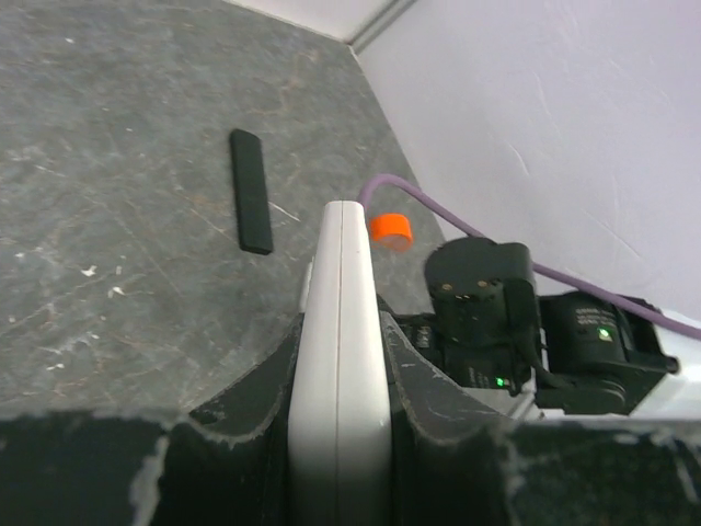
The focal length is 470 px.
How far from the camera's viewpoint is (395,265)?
0.681 metres

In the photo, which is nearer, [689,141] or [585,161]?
[689,141]

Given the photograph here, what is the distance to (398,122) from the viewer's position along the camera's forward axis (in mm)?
895

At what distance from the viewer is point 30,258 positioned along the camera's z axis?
33.6cm

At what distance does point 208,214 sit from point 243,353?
143 mm

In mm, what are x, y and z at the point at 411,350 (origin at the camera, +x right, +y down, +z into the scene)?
(14, 21, 112)

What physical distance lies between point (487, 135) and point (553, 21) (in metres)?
0.191

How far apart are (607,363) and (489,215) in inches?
21.51

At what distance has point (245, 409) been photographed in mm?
79

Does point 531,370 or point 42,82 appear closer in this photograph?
point 531,370

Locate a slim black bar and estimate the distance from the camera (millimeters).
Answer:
(252, 207), 508 millimeters

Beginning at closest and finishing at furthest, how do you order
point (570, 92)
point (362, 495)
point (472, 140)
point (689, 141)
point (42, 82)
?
point (362, 495), point (42, 82), point (689, 141), point (570, 92), point (472, 140)

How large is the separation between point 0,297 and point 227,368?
17.6cm

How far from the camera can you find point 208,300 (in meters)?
0.430

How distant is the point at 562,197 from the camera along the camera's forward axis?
752 mm

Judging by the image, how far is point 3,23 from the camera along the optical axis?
1.296 ft

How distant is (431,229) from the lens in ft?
2.660

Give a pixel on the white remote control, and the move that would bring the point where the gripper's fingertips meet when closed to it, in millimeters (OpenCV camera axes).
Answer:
(341, 252), offset (-1, -22, -16)

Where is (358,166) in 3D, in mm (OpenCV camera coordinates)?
(12, -147, 719)
